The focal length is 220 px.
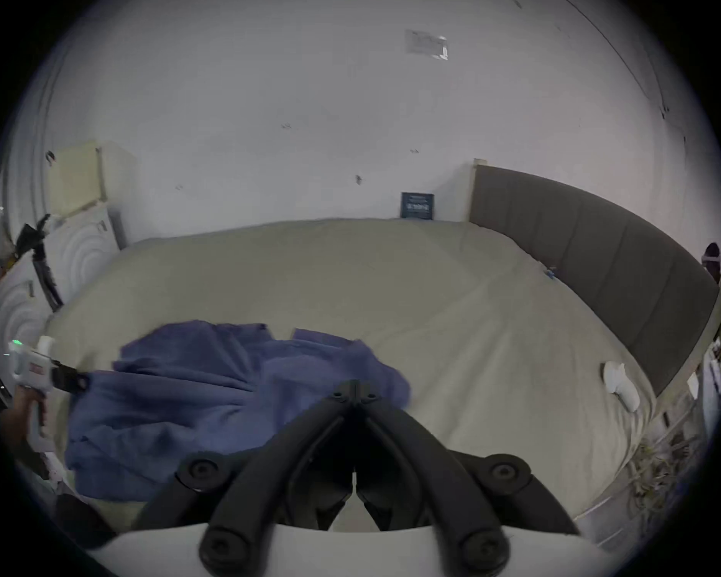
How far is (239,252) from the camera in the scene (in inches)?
26.16

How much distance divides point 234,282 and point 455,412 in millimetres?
536

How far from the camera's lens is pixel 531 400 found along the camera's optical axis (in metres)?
0.229

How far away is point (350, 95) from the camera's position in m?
0.735

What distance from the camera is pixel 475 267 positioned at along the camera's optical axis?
21.73 inches

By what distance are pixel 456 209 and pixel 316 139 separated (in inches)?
31.89

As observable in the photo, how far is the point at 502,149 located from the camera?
88.9 centimetres

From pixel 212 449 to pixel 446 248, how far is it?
0.739 meters

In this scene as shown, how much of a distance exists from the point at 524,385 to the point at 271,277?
57.1 cm

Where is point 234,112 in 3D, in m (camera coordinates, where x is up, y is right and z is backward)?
(0.838, -0.599, -0.696)

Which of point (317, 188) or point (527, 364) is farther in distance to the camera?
point (317, 188)

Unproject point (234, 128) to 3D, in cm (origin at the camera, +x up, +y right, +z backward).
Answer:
(76.8, -60.4, -74.0)

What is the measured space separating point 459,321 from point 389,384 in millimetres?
192

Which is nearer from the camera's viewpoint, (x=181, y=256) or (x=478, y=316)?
(x=478, y=316)

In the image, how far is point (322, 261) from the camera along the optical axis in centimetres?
59.2

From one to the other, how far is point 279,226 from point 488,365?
37.22 inches

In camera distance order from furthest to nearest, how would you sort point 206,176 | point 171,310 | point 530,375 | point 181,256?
point 206,176
point 181,256
point 171,310
point 530,375

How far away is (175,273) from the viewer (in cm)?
52.5

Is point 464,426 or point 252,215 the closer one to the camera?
point 464,426

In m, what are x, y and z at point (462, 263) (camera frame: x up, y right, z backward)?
(0.069, 0.286, -0.570)

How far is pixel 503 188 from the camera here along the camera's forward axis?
0.719 meters

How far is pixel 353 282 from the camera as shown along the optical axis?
1.639 ft

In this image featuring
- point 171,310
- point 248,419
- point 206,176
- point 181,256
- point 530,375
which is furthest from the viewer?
point 206,176
